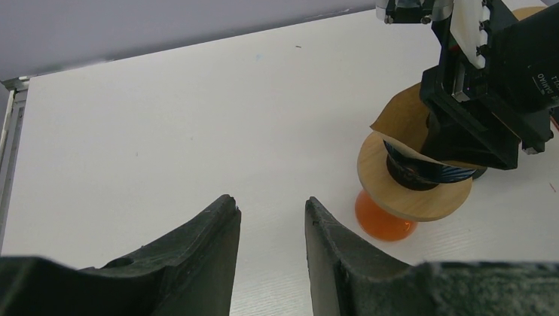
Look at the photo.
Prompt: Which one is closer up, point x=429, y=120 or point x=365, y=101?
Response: point x=429, y=120

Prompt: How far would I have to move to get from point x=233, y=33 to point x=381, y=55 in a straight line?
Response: 308 mm

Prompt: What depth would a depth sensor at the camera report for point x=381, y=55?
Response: 647 mm

